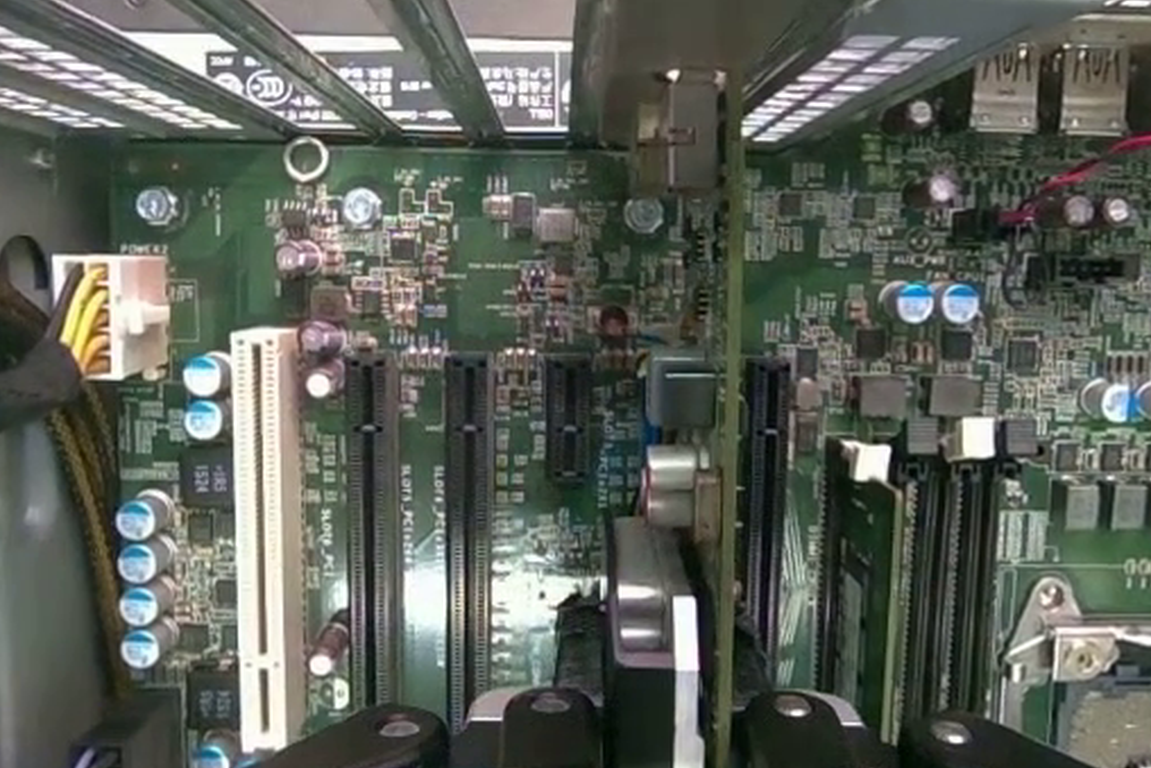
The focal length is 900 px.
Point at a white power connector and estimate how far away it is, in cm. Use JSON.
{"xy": [139, 316], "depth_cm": 16.7}
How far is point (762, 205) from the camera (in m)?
0.19
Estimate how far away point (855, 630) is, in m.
0.18
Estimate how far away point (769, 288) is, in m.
0.19
